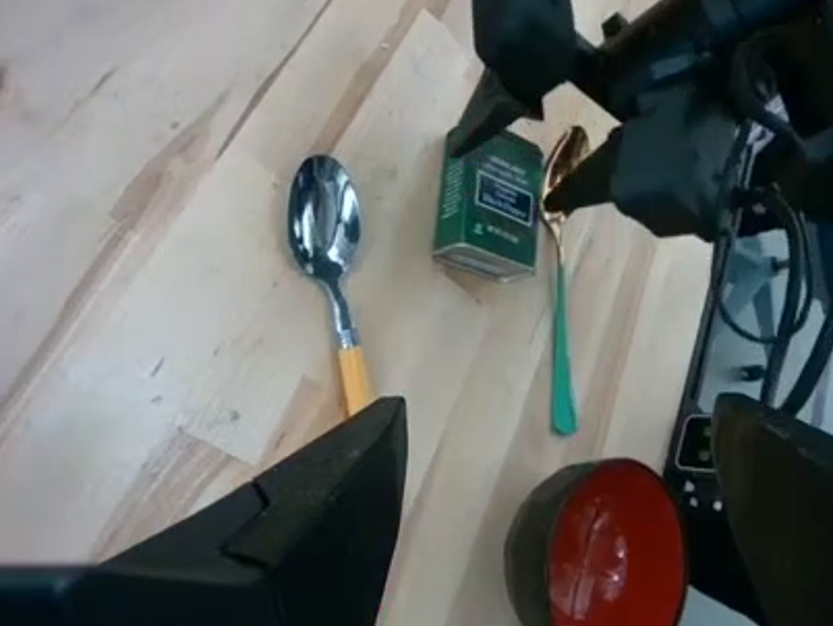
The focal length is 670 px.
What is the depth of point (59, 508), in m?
0.259
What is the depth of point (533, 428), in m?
0.419
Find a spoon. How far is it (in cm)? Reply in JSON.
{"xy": [322, 195], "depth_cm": 32.4}
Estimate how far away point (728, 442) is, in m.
0.100
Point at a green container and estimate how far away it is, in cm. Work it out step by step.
Position in the image: (487, 224)
Opposite edges: (440, 200), (537, 209)
Apparent size = √((537 − 440)² + (209 − 200)²) = 97 px
Physical size ≈ 5.9 cm
Depth = focal length × physical size ÷ apparent size = 670 × 5.9 ÷ 97 = 40.8 cm
